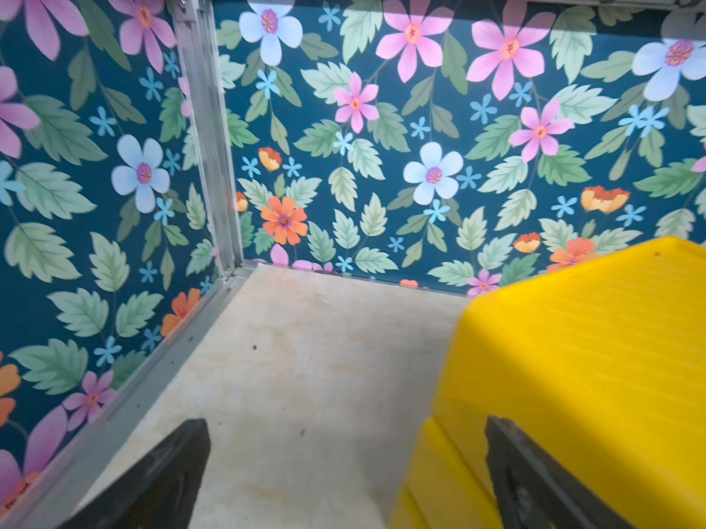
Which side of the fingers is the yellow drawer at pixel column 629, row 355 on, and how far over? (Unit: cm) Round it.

10 cm to the right

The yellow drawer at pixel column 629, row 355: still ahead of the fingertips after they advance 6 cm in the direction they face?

no

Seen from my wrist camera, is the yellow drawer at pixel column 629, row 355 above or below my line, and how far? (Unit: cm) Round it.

1 cm up

